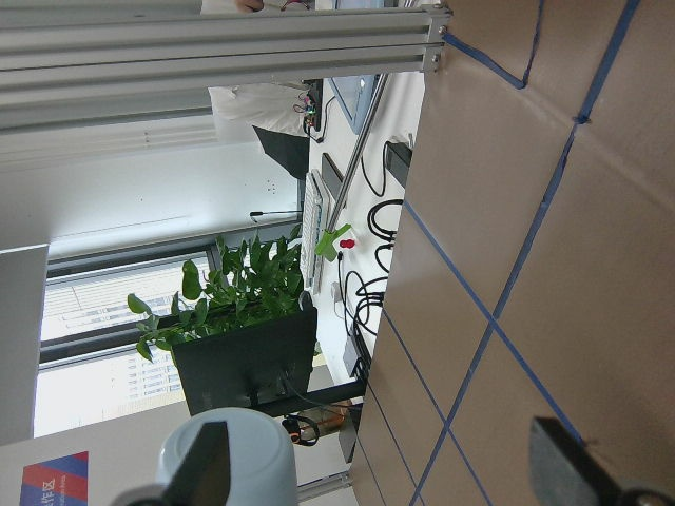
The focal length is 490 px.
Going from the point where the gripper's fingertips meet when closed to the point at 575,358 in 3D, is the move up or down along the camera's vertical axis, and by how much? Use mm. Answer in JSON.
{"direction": "down", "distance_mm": 39}

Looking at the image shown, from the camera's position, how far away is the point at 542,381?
499mm

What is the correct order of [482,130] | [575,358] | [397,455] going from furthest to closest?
[397,455]
[482,130]
[575,358]

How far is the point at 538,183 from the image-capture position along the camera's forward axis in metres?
0.452

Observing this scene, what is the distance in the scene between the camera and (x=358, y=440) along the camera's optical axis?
1202mm

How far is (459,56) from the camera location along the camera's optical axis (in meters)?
0.525

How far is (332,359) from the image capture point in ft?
5.209

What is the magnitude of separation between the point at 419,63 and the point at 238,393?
0.930 meters

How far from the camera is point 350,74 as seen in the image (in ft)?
1.712

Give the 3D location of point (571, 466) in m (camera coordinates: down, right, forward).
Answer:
(0.051, 0.056, 0.118)

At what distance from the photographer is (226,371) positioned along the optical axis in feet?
3.663

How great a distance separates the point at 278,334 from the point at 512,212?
0.708 m

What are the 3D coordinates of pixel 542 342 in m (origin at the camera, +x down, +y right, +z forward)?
(0.089, 0.202, 0.487)

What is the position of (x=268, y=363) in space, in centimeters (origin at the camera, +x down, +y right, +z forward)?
(25.9, -16.7, 115.4)

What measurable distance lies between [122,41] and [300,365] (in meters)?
0.914

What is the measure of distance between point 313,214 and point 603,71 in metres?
1.064

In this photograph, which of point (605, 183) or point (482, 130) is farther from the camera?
point (482, 130)

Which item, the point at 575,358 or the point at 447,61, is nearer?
the point at 575,358

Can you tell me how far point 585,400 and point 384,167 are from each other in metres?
0.593

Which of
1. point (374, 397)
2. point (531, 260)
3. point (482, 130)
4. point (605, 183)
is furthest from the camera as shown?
point (374, 397)

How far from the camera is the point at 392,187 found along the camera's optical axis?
91.7cm

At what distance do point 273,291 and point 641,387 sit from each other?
9.202ft

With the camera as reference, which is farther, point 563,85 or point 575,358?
point 575,358

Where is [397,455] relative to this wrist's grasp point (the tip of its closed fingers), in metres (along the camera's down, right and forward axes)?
(0.337, 0.100, 0.794)

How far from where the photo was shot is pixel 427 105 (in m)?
0.606

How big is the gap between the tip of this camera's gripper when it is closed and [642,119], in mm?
309

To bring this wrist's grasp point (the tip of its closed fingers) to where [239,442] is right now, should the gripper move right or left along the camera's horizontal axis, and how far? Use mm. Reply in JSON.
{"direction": "left", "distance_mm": 49}
